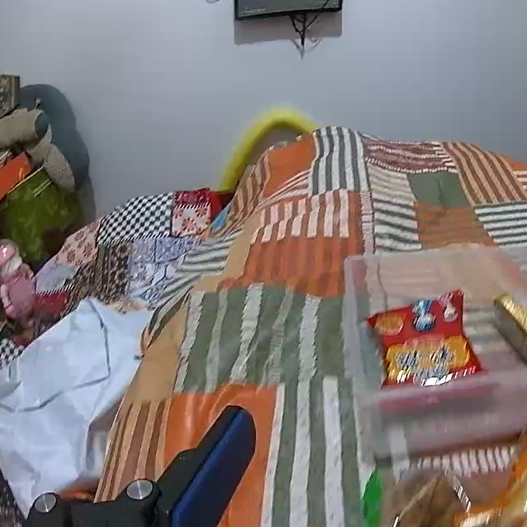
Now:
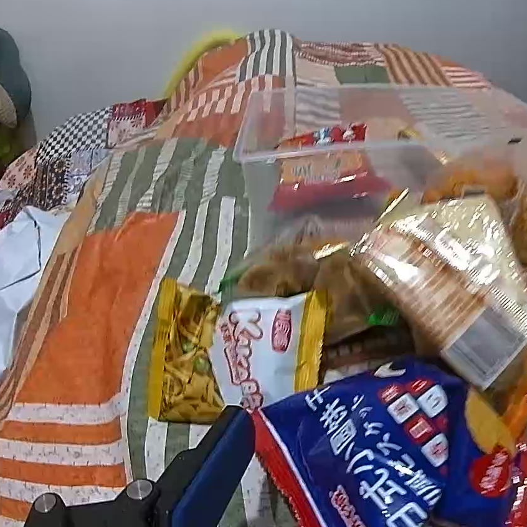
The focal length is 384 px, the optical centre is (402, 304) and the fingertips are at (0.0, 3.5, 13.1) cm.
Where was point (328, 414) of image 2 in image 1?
out of view
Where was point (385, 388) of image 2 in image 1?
out of view
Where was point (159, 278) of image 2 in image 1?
[271, 474]
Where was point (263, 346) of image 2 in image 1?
out of view
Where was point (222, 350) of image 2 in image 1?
out of view
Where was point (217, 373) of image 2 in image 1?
out of view
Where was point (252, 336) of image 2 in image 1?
out of view
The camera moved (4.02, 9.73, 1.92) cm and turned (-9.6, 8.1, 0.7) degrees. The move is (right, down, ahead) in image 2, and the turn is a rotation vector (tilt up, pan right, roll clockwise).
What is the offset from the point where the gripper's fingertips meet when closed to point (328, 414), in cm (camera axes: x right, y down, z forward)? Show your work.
Same point in image 1: out of view, so can't triangulate
Depth: about 12.2 cm
Right of the camera: about -2.4 cm
Down from the camera: about 3.7 cm
From the fingertips = (right, down, depth) - fingertips = (-2.4, 3.7, 12.2) - (0.0, 3.5, 13.1) = (-2.4, 0.2, -0.9) cm
Is that point where the fingertips would close? maybe
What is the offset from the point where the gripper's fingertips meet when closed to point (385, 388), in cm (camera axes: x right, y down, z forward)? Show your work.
Same point in image 1: out of view, so can't triangulate
Depth: about 12.0 cm
Right of the camera = (x - centre x) * depth / focal length = (385 - 402) * 12.0 / 384 = -0.5 cm
Down from the camera = (y - centre y) * depth / focal length = (388 - 304) * 12.0 / 384 = 2.6 cm
From the fingertips = (right, down, depth) - fingertips = (-0.5, 2.6, 12.0) - (0.0, 3.5, 13.1) = (-0.5, -0.9, -1.1) cm
Is that point where the fingertips would close? maybe
